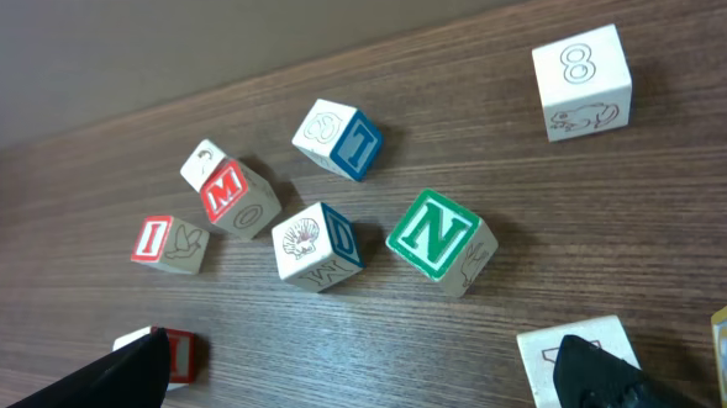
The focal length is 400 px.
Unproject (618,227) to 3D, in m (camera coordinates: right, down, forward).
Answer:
(0.098, 0.009, 0.152)

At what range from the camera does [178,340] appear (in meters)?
0.225

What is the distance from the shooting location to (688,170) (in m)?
0.149

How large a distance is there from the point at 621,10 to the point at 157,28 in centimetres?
29.0

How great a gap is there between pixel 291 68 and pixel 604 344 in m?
0.259

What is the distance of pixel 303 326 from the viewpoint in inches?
7.98

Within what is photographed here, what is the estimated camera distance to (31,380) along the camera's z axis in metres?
0.301

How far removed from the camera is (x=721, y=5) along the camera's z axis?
6.57 inches

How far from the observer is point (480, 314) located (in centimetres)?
16.4

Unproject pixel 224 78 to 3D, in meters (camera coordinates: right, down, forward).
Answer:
(-0.115, -0.104, 0.329)

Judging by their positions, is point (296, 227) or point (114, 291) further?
point (114, 291)

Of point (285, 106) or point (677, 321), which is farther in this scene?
point (285, 106)

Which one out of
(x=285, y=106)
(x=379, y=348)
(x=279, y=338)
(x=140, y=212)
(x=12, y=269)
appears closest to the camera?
(x=379, y=348)

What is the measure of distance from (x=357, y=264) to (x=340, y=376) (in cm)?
5.2

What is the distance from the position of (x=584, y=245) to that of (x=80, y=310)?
34.6 cm

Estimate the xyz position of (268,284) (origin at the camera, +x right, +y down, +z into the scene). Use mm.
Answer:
(-53, 45, 224)

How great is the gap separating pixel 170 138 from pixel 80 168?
14.2 centimetres

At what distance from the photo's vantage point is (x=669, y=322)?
133 millimetres

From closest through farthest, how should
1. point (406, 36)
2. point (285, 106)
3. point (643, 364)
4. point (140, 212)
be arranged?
point (643, 364) < point (406, 36) < point (285, 106) < point (140, 212)

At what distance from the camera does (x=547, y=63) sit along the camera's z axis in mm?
160

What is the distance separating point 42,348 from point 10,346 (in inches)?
2.14

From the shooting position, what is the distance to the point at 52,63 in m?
0.346

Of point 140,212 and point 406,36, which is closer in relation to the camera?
point 406,36
